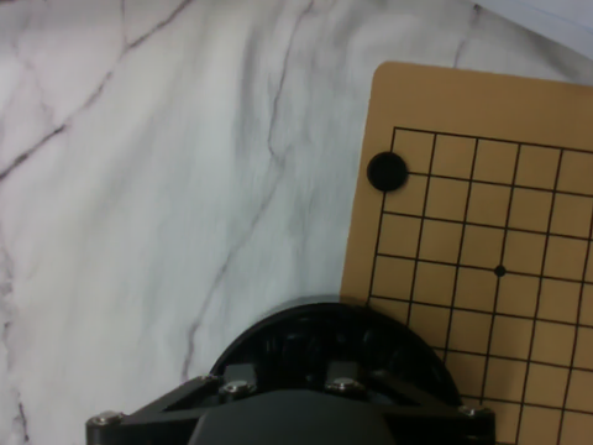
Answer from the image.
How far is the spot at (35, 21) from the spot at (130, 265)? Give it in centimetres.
about 14 cm
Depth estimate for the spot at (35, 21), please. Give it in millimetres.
about 306 mm
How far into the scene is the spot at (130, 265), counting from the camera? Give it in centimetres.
about 31 cm
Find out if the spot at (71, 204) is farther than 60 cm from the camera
no
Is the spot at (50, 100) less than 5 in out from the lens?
no
